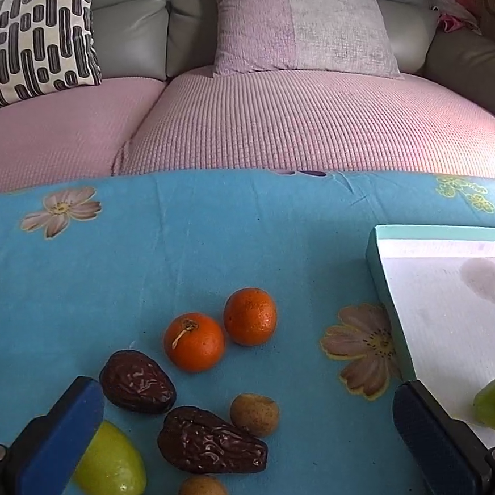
Input: In the camera view, which way is the orange at (250, 311) from the blue flowered cloth at (1, 298): left or right?
Output: Right.
Input: is the orange at (250, 311) more than 8cm across
Output: No.
